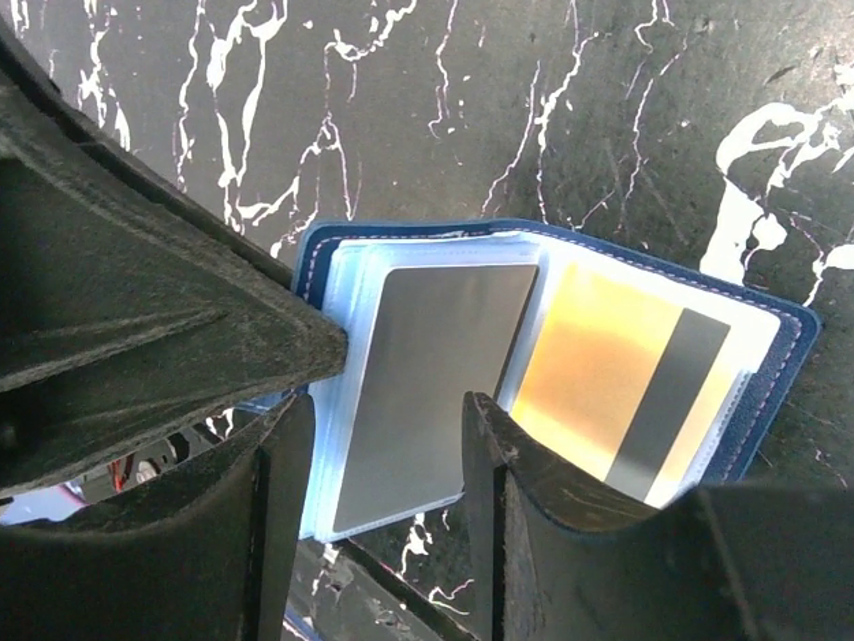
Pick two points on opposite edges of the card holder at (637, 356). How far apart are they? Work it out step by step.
Physical size: about 12.5 cm
Edge pixels: (314, 382), (798, 369)
Size in the image = sqrt((798 - 314)^2 + (382 - 369)^2) = 484 px
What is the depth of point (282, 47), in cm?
23.3
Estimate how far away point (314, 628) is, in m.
0.31
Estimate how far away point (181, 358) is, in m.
0.13
